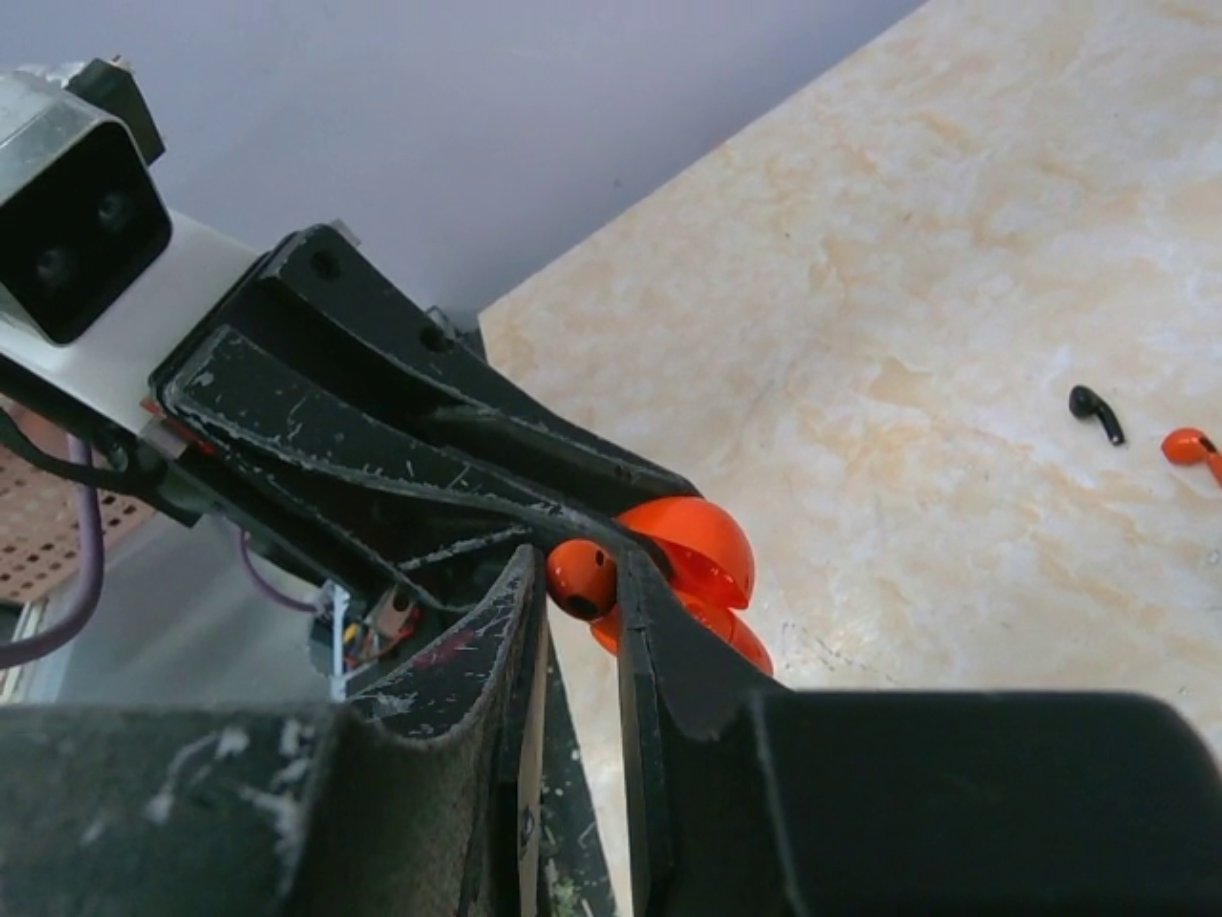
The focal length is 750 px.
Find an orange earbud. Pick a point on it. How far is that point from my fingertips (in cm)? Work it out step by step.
Where the fingertips would meet: at (592, 566), depth: about 14.9 cm
Orange earbud: at (579, 572), depth: about 13.9 cm
Forward = object depth - fingertip depth = 13.9 - 14.9 = -1.0 cm
Right of the fingertips: about -0.2 cm
Down from the fingertips: about 0.0 cm
Distance = sqrt(forward^2 + right^2 + down^2) = sqrt((-1.0)^2 + (-0.2)^2 + 0.0^2) = 1.0 cm
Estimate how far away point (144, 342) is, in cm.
18.0
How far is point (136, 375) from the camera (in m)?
0.179
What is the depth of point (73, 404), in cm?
18.7
